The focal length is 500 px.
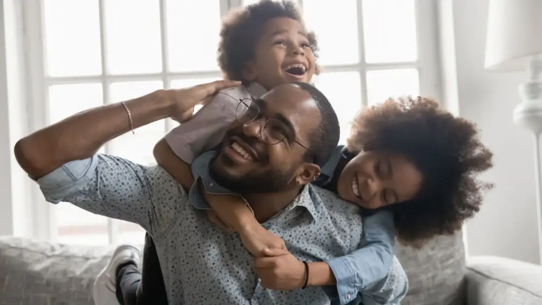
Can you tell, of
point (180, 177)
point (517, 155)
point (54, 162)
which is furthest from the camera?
point (517, 155)

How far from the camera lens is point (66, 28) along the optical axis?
2307 mm

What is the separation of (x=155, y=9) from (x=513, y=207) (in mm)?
1770

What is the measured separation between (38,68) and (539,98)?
205 centimetres

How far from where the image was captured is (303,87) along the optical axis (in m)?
1.00

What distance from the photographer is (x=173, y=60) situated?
2273 mm

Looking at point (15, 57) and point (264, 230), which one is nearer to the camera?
point (264, 230)

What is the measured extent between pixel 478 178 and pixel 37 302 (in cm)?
163

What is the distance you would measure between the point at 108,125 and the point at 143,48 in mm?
1437

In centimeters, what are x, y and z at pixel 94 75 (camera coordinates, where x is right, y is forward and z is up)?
(-80, 226, 35)

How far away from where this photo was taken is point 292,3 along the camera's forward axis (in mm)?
1271

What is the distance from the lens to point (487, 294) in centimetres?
144

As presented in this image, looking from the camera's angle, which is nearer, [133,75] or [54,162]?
[54,162]

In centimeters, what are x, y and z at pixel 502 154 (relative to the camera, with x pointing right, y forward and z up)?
(93, 200, -1)

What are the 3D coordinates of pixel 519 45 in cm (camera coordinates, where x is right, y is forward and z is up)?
(77, 155, 33)

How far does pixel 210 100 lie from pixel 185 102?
0.07 meters

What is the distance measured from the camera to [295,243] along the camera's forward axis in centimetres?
105

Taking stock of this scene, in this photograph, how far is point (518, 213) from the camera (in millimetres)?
2010

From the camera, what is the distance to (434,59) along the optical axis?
7.36 ft

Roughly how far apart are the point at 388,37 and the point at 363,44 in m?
0.13

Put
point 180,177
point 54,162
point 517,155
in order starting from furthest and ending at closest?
point 517,155, point 180,177, point 54,162

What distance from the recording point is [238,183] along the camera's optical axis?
0.96 m
